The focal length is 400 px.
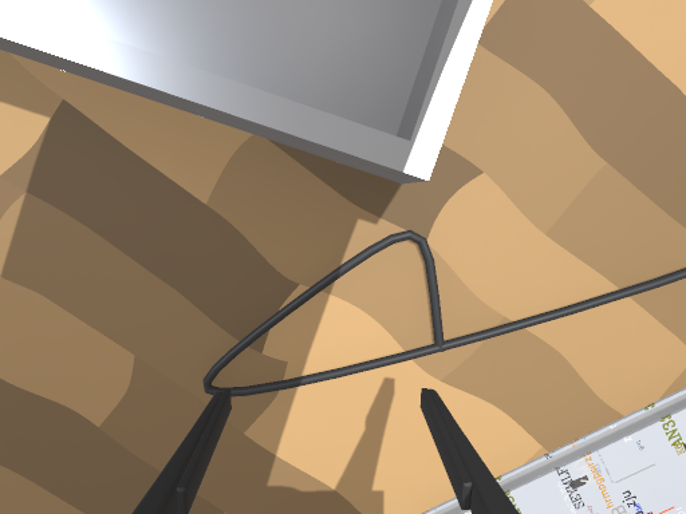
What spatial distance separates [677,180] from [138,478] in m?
0.240

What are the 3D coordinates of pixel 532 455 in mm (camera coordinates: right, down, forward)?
(78, 82, 166)

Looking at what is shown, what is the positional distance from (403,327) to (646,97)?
120 mm

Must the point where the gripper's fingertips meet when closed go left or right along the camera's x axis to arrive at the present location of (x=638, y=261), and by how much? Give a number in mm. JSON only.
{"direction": "right", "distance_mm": 117}

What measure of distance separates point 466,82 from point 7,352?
20.1cm

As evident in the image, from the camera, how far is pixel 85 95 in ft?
0.464

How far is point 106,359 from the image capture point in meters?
0.157

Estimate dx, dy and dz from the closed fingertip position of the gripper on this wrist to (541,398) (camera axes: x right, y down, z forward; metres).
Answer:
(0.085, 0.014, 0.039)

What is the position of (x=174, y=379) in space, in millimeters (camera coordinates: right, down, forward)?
(-66, 48, 159)

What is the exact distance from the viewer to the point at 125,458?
0.164 meters

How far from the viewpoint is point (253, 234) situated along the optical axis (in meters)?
0.150

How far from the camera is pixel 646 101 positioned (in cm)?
14.4

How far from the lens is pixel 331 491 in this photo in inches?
6.60

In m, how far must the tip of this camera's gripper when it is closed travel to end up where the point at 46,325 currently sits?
0.115

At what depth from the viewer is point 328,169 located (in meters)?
0.146

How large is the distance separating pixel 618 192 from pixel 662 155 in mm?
20

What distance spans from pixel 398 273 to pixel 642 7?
0.124 m

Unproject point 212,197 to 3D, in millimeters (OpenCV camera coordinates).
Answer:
(-48, -22, 148)

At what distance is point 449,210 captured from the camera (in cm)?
14.9

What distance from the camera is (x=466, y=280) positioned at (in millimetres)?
154

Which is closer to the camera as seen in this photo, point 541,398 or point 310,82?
point 310,82

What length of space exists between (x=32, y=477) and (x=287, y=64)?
192 millimetres
